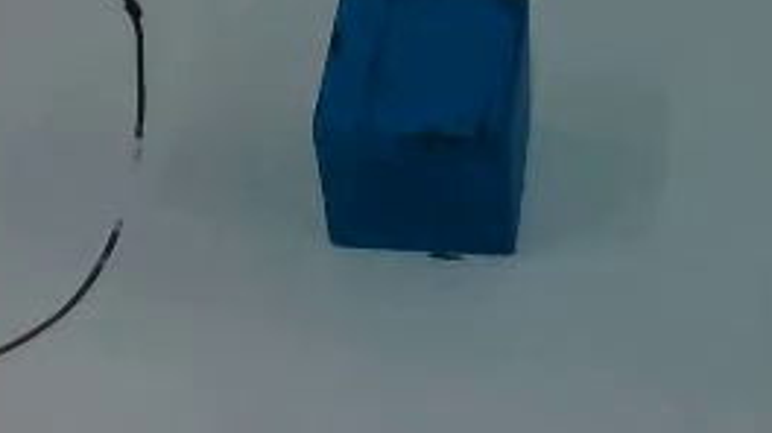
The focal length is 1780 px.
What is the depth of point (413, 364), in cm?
43.9
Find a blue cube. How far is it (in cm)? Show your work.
Location: (422, 115)
Edge pixels: (317, 113), (527, 125)
Span in the image = √((527 - 317)² + (125 - 113)²) = 210 px
Physical span ≈ 5.2 cm
Distance = focal length · physical span / span in the image = 1780 · 5.2 / 210 = 44.1 cm
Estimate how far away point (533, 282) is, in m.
0.455
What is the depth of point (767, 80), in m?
0.497
